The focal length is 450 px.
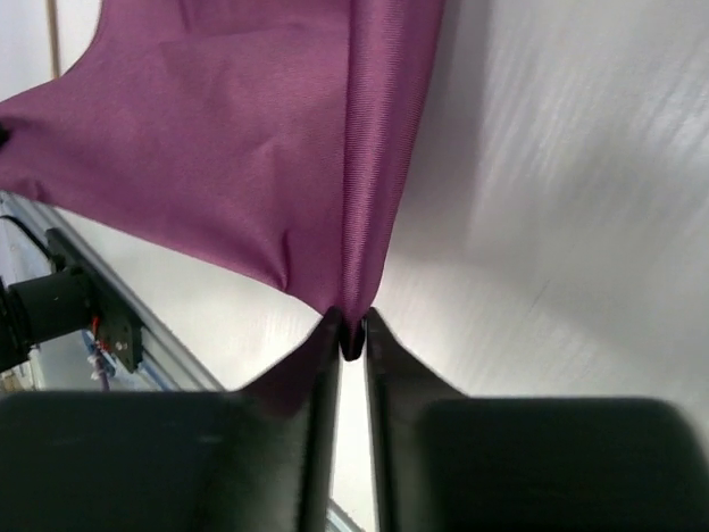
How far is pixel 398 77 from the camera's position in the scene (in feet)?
0.45

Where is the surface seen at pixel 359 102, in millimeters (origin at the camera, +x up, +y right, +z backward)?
(52, 2, -141)

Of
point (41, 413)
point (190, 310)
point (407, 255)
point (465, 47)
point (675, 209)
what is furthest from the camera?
point (190, 310)

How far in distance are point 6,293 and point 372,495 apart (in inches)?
14.36

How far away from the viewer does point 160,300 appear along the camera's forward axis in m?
0.36

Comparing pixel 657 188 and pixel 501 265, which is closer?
pixel 657 188

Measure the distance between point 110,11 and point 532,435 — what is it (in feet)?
1.15

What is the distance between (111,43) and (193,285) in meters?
0.17

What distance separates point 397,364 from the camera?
3.79 inches

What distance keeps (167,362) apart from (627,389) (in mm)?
354

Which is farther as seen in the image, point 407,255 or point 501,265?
point 407,255

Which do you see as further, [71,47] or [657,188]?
[71,47]

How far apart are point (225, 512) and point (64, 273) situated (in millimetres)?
486

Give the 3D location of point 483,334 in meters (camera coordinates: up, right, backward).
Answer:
(-0.027, 0.050, -0.173)

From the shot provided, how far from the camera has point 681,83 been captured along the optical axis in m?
0.11

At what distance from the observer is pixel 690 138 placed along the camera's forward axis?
0.12 metres

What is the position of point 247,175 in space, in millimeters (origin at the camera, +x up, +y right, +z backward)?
(46, -55, -228)

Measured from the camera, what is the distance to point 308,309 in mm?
240

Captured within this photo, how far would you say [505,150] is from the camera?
148 mm

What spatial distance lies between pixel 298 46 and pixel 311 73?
1.4 centimetres

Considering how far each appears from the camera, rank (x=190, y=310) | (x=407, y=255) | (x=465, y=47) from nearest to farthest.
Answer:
(x=465, y=47) → (x=407, y=255) → (x=190, y=310)

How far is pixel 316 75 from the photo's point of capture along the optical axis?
0.628 ft

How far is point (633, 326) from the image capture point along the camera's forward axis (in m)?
0.14
